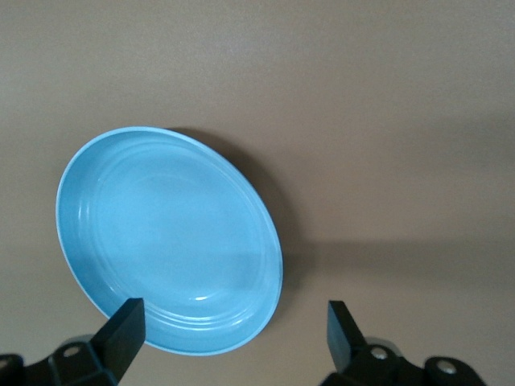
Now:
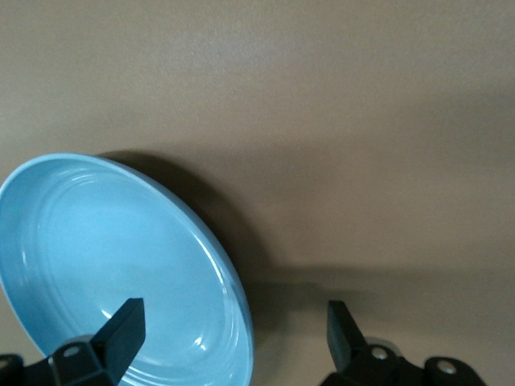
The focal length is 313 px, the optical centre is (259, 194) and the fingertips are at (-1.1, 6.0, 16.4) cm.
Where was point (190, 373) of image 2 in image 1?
[220, 310]
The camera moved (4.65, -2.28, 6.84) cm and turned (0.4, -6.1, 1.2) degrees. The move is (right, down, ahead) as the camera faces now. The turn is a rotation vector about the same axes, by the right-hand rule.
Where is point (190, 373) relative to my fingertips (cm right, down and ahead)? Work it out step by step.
Match in image 1: (220, 310)
Lens distortion: small
Without the rotation = (220, 310) rotated by (-0.4, 6.1, -1.2) degrees = (256, 312)
Parallax in x = 256 - 190 = 66 px
Pixels from centre = 256 - 259 = -3 px
Depth = (focal length * move right - pixels from centre * move ahead) / parallax = (313 * 4.65 - (-3) * 6.84) / 66 = (1455.45 - (-20.52)) / 66 = 1475.97 / 66 = 22.4 cm
Right of the camera ~ -5.0 cm
Down from the camera ~ 13.0 cm
From the fingertips = (right, down, depth) - fingertips = (-5.0, 13.0, 22.4) - (-1.1, 6.0, 16.4) = (-3.9, 7.0, 6.0) cm
Between the fingers? no
